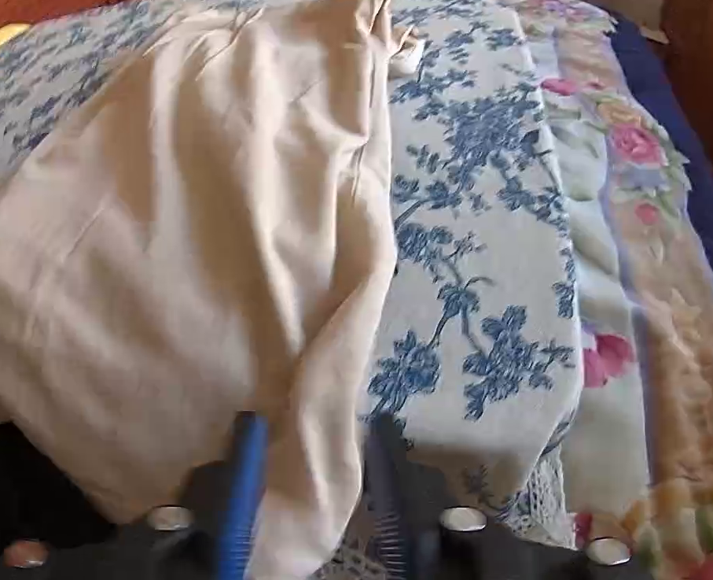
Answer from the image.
Operator: How long would a straight line from the surface at (44, 97) to the surface at (495, 212) be (inches)? Just the number.
Robot: 15.9
Operator: Depth of the surface at (192, 356) from the viewer (inches)? Just the number.
Robot: 7.1
Operator: Of the surface at (495, 212) and the surface at (294, 271), which one is farther from the camera?
Robot: surface at (495, 212)
Operator: If I'm looking through this camera, how far away is the surface at (424, 296) (inches)? Just the number.
Robot: 8.2
Operator: What is the depth value of the surface at (202, 385) (inches)? Just the number.
Robot: 6.9
